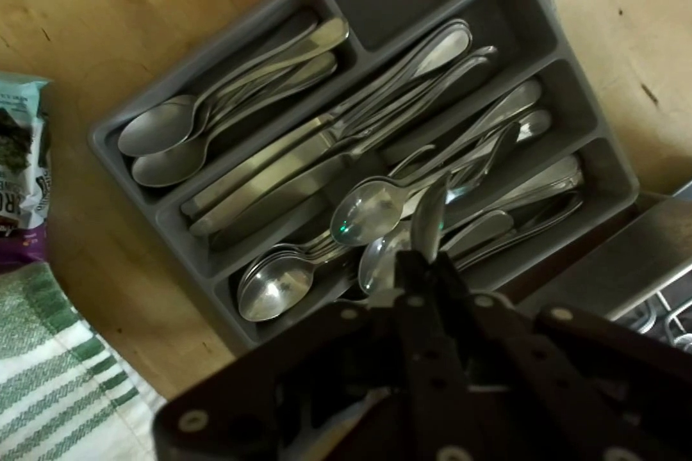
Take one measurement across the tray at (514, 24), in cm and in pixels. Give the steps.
True span ≈ 30.5 cm
Edge pixels: (169, 247), (572, 53)
Span in the image = √((572 - 169)² + (247 - 53)²) = 447 px
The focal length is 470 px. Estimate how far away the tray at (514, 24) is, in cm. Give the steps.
Distance from the camera = focal length · true span / span in the image = 470 · 30.5 / 447 = 32.1 cm
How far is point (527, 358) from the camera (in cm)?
9.6
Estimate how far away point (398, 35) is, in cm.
31.0
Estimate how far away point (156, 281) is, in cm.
38.6
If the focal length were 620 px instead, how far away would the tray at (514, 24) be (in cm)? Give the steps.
Distance from the camera = focal length · true span / span in the image = 620 · 30.5 / 447 = 42.3 cm
